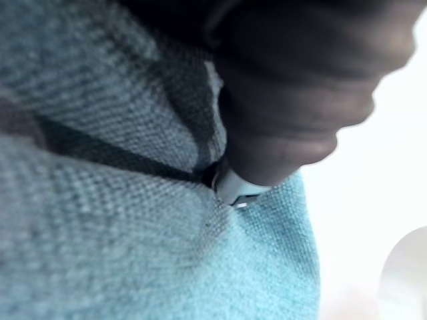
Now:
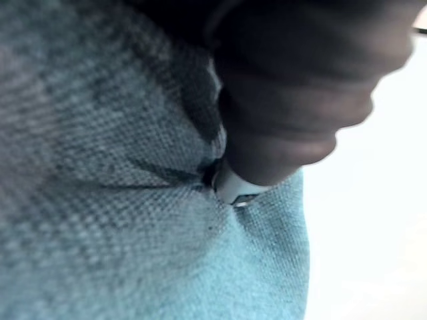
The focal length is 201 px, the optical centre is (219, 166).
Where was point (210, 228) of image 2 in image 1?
moved
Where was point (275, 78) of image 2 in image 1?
on the gripper
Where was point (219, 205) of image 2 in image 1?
moved
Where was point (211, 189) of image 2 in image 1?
moved
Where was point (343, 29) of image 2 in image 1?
on the gripper
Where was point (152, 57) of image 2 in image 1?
moved
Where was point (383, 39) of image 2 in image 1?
on the gripper
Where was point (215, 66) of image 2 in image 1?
on the gripper
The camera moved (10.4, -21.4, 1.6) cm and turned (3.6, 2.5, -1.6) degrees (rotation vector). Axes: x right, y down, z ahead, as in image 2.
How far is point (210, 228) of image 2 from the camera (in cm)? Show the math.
In image 1: it moved, so can't triangulate
Depth by eye ≈ 10.3 cm
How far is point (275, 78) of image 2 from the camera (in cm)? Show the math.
In image 1: it moves with the camera, so can't triangulate
Depth by eye ≈ 5.0 cm
